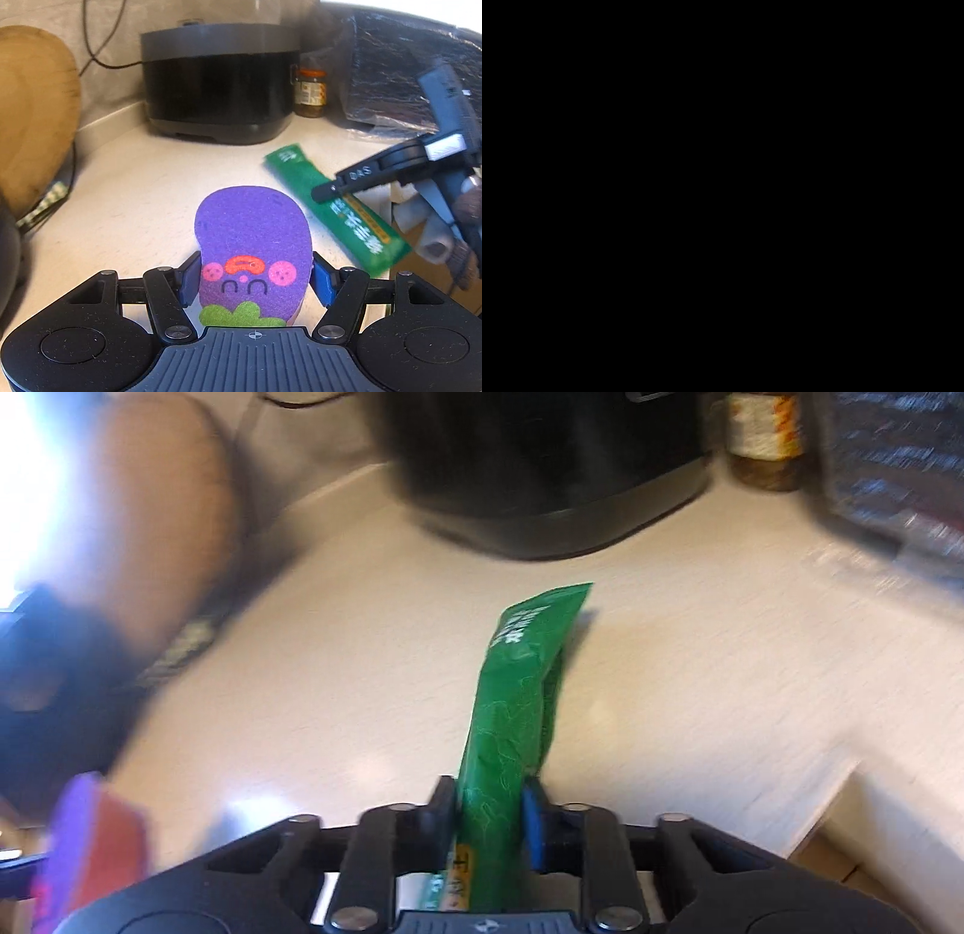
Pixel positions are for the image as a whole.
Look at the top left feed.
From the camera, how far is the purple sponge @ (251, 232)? 14.5 cm
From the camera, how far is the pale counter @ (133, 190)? 38.3 cm
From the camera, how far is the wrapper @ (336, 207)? 26.0 cm
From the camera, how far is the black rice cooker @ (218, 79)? 40.6 cm
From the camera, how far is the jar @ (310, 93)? 56.2 cm
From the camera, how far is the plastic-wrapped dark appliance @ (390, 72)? 39.9 cm
